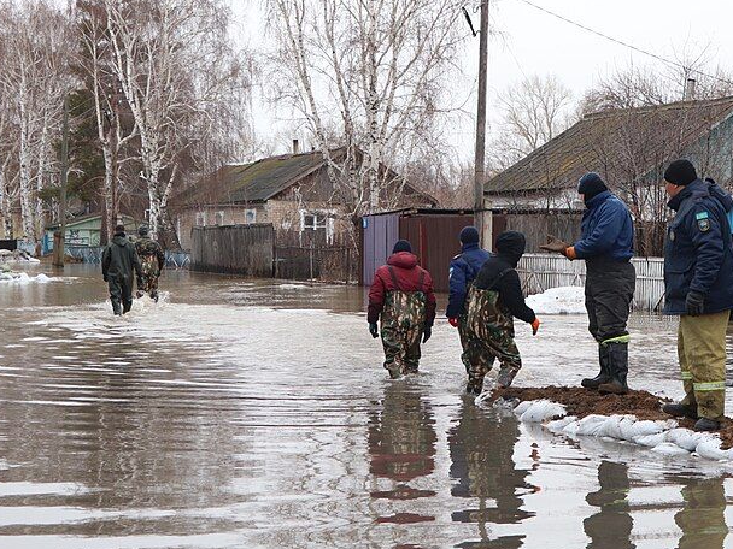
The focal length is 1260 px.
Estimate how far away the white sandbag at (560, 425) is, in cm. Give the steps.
Edge pixels: (544, 427), (576, 417)
Physical size ~ 25.6 cm
Size in pixels = sqrt((576 - 544)**2 + (427 - 417)**2) = 34 px
Depth = focal length * physical size / size in pixels = 1260 * 25.6 / 34 = 948.7 cm
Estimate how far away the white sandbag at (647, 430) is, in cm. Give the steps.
Edge pixels: (621, 436), (667, 423)
Physical size ~ 33.2 cm
Size in pixels = sqrt((667 - 621)**2 + (436 - 423)**2) = 48 px
Depth = focal length * physical size / size in pixels = 1260 * 33.2 / 48 = 871.5 cm
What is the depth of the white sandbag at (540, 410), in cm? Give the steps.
Edge pixels: (519, 417), (565, 410)
Physical size ~ 36.4 cm
Size in pixels = sqrt((565 - 519)**2 + (417 - 410)**2) = 47 px
Depth = focal length * physical size / size in pixels = 1260 * 36.4 / 47 = 975.8 cm
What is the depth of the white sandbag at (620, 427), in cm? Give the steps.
Edge pixels: (598, 434), (637, 419)
Physical size ~ 29.8 cm
Size in pixels = sqrt((637 - 598)**2 + (434 - 419)**2) = 42 px
Depth = focal length * physical size / size in pixels = 1260 * 29.8 / 42 = 894.0 cm
